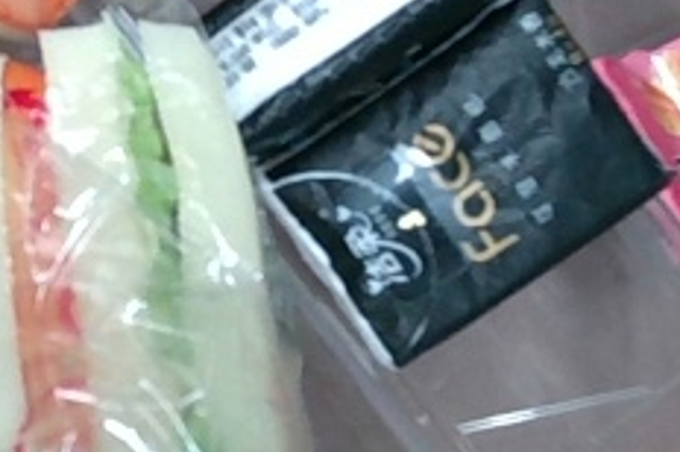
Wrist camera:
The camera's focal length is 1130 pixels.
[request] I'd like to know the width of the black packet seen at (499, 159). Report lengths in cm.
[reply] I'd say 6.9 cm.
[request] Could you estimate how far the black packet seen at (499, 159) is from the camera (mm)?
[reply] 236 mm, roughly.
